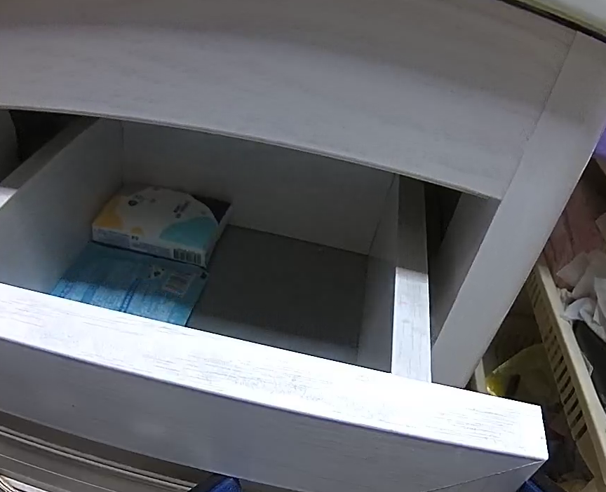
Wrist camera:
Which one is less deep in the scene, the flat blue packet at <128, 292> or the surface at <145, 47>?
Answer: The surface at <145, 47>
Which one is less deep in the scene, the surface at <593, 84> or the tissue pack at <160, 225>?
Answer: The surface at <593, 84>
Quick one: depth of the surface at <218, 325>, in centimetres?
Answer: 35.5 centimetres
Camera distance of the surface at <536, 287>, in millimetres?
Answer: 578 millimetres
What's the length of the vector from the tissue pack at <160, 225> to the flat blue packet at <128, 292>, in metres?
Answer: 0.064 metres
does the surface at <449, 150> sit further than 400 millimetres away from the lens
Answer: No
